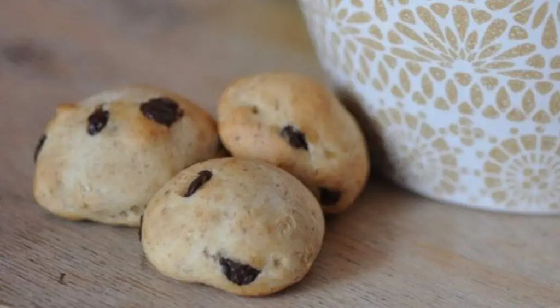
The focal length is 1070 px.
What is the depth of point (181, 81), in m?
0.373
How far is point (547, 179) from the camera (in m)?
0.287
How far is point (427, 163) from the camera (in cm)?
29.6
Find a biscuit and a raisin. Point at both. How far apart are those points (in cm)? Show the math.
Biscuit: pixel (118, 152), depth: about 27.8 cm
Raisin: pixel (162, 111), depth: about 28.6 cm
Gap across the image: about 1.5 cm
Depth gap = 28.6 - 27.8 = 0.8 cm
Distance = sqrt(gap across the image^2 + depth gap^2) = sqrt(1.5^2 + 0.8^2) = 1.7 cm
